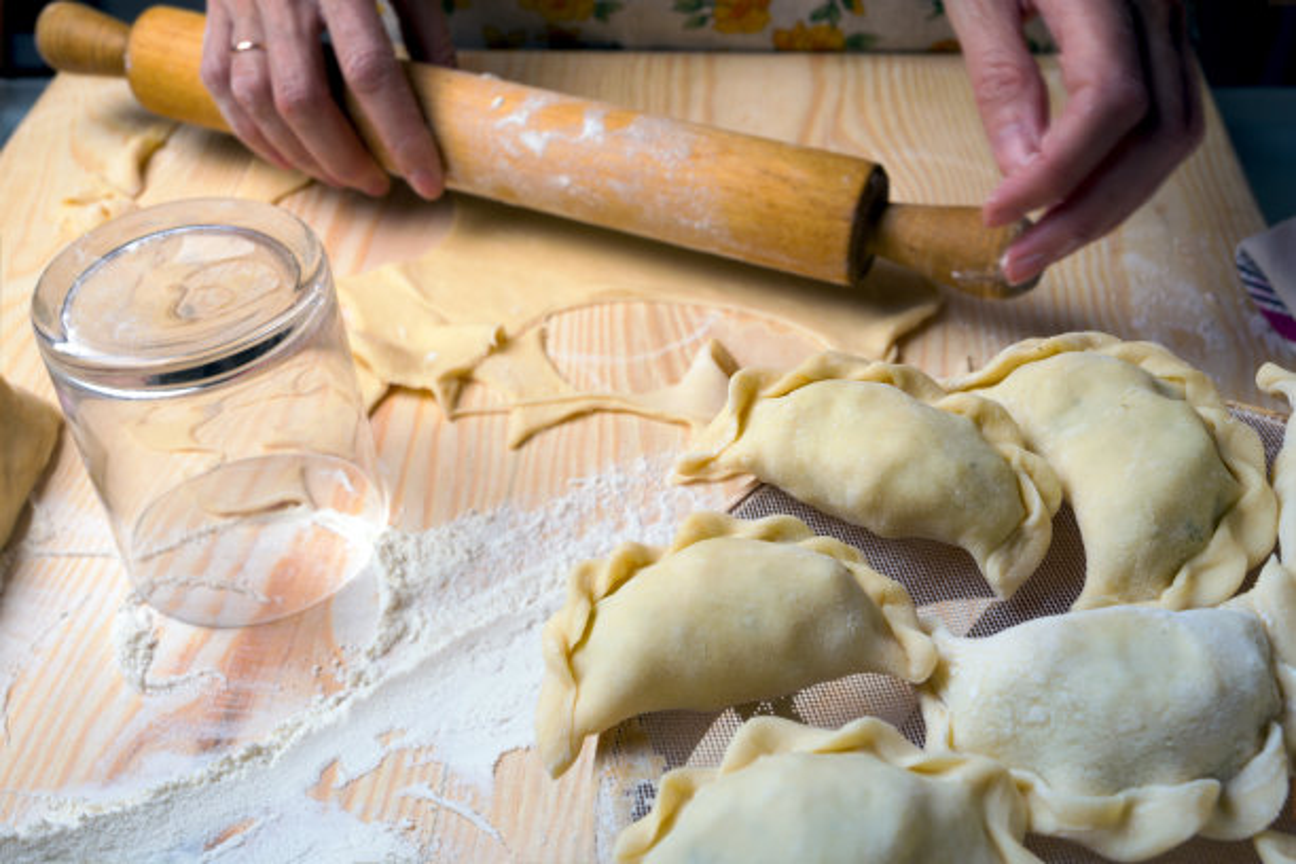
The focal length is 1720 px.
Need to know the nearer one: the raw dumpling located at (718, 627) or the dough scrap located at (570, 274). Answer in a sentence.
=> The raw dumpling is closer to the camera.
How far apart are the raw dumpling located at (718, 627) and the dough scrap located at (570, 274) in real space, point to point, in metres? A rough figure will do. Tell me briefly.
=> Roughly 0.21 metres.
